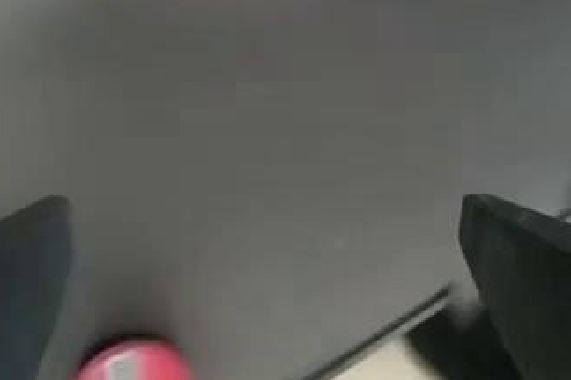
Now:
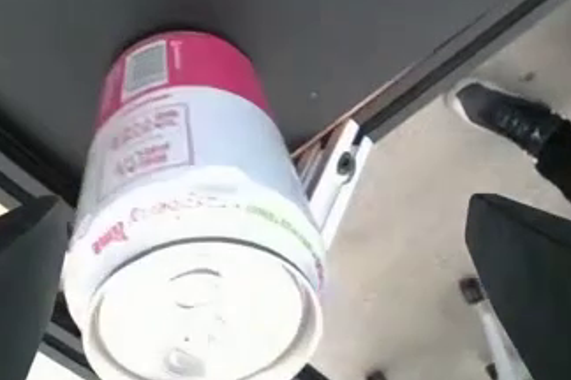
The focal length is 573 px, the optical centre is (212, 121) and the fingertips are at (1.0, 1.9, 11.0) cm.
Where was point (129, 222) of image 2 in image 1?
out of view
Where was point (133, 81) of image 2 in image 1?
out of view
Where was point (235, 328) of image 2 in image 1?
out of view
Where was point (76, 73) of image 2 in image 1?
[53, 356]
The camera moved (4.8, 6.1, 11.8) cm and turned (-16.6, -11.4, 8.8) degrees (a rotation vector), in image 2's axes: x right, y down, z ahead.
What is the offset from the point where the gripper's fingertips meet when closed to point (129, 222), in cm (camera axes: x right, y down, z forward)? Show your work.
In image 1: out of view, so can't triangulate
Depth by eye ≈ 13.6 cm
Right of the camera = (x - centre x) * depth / focal length = (129 - 212) * 13.6 / 573 = -2.0 cm
Down from the camera = (y - centre y) * depth / focal length = (222 - 121) * 13.6 / 573 = 2.4 cm
Offset = (right, down, depth) - fingertips = (-2.0, 2.4, 13.6) - (1.0, 1.9, 11.0) = (-3.0, 0.5, 2.6) cm
Is that point where the fingertips would close? no
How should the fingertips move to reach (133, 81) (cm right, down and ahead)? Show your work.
In image 1: out of view, so can't triangulate
Depth by eye ≈ 19.4 cm
Right of the camera = (x - centre x) * depth / focal length = (133 - 212) * 19.4 / 573 = -2.7 cm
Down from the camera = (y - centre y) * depth / focal length = (81 - 121) * 19.4 / 573 = -1.4 cm
Offset = (right, down, depth) - fingertips = (-2.7, -1.4, 19.4) - (1.0, 1.9, 11.0) = (-3.7, -3.3, 8.4) cm
Is that point where the fingertips would close? no
